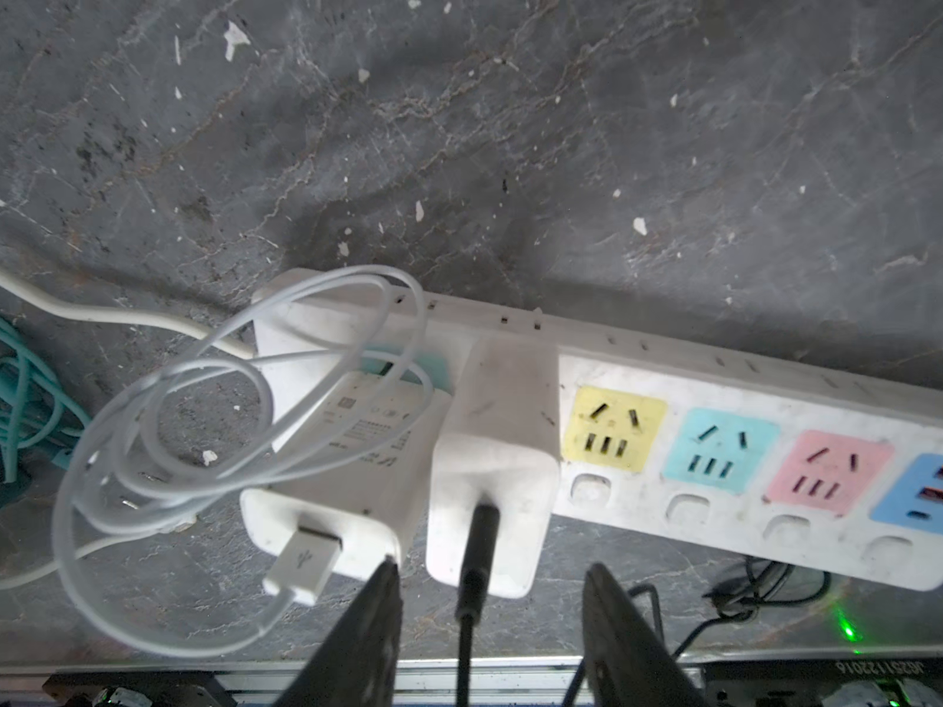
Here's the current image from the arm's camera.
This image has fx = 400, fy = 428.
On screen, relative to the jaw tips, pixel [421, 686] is lower.
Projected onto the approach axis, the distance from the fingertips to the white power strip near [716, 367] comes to 6.9 centimetres.
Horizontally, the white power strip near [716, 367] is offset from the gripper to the right.
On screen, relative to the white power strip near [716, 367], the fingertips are lower.
